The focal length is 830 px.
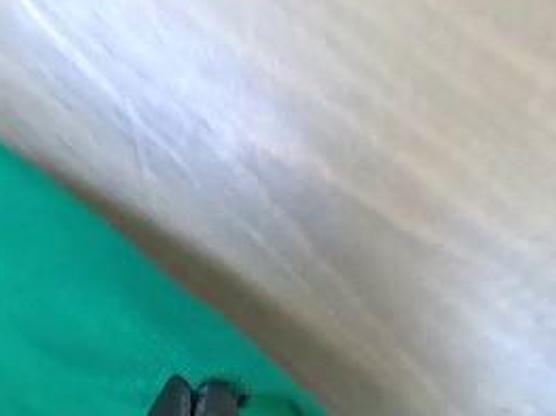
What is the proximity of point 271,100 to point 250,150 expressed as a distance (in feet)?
0.066

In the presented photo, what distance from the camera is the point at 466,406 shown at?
0.293 metres

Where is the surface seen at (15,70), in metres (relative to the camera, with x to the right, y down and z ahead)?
(-0.103, -0.054, 0.325)

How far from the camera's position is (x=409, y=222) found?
0.987ft

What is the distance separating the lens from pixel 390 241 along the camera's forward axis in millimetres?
301

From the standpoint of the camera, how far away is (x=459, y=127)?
11.84 inches

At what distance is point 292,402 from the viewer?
28.2 centimetres

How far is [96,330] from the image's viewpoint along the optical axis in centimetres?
28.8

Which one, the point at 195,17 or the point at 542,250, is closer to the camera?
the point at 542,250

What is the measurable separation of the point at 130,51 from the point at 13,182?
66 millimetres

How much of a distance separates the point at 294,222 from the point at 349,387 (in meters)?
0.063

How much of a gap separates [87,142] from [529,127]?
6.37 inches

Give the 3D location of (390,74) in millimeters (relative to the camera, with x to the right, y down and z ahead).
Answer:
(40, -47, 305)

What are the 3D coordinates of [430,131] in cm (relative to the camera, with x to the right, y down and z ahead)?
(5.4, -2.6, 30.2)

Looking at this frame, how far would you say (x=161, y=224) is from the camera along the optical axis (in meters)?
0.313

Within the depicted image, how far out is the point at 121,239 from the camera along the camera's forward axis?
0.979 ft

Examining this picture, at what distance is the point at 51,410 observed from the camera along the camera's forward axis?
0.997ft

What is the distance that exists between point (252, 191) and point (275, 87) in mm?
39

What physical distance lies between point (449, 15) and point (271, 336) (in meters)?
0.131

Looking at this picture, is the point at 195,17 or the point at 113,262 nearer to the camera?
the point at 113,262
